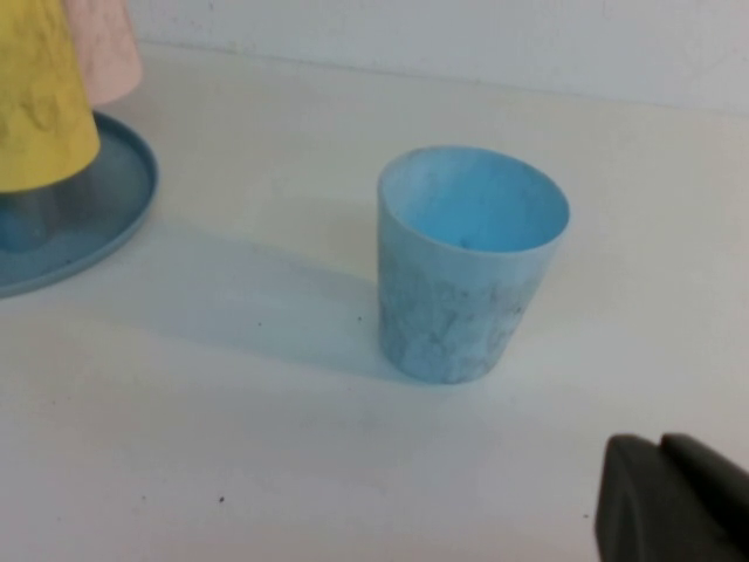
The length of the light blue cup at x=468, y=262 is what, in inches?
4.1 in.
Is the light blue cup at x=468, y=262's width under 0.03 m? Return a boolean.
False
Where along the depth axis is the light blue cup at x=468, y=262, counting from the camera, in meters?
0.259 m.
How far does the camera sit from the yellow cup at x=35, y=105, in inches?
11.4 in.
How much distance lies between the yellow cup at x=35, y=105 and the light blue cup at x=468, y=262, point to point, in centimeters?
18.5 cm.
